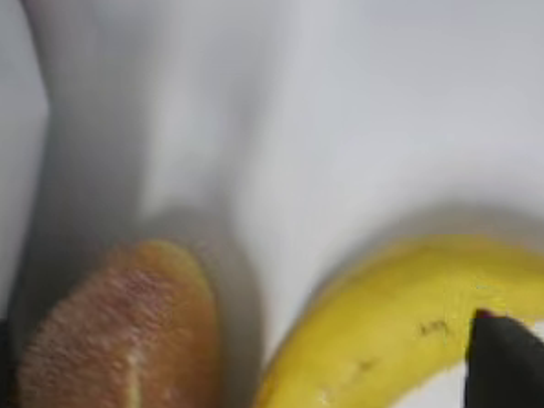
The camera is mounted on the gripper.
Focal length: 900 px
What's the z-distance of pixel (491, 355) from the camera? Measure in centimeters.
About 10.7 centimeters from the camera.

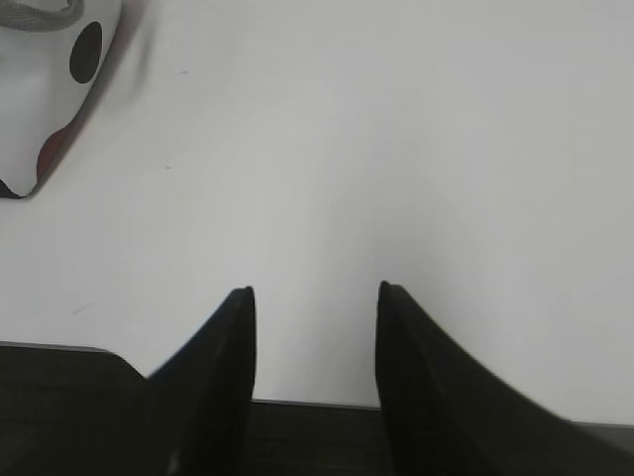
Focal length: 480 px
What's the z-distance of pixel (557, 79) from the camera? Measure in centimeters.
About 41.9 centimeters from the camera.

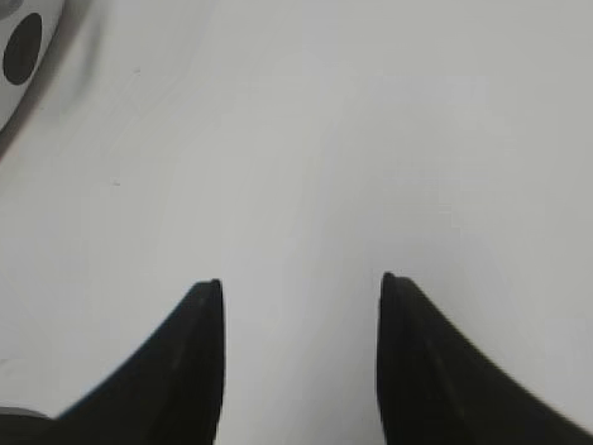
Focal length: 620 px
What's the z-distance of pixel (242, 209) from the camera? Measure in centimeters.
About 39.5 centimeters from the camera.

